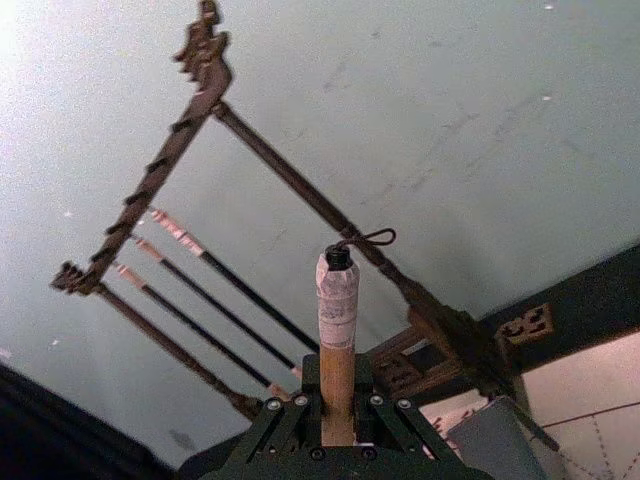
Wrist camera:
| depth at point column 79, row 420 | 0.879 m |
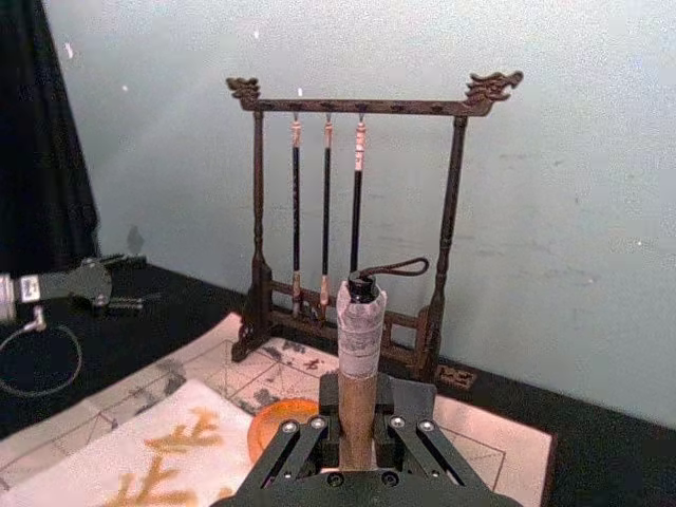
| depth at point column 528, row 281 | 0.515 m |
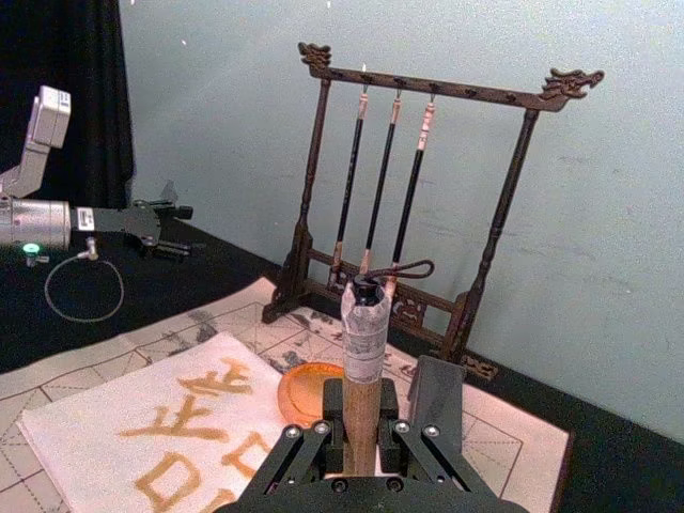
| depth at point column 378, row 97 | 0.622 m |
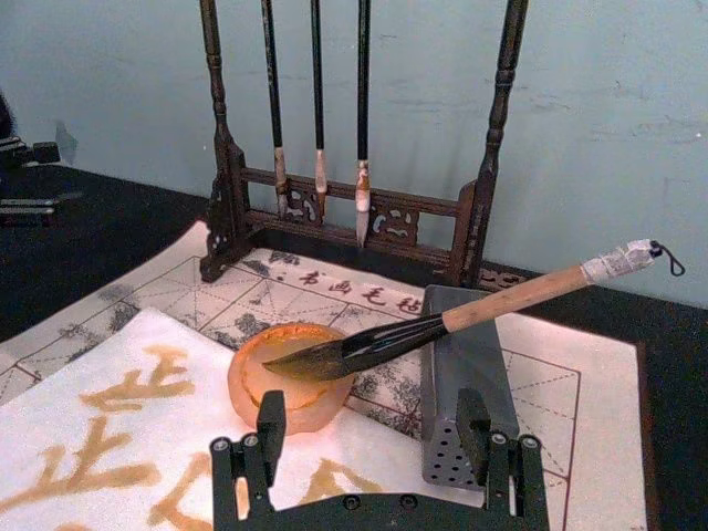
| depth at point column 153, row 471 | 0.265 m |
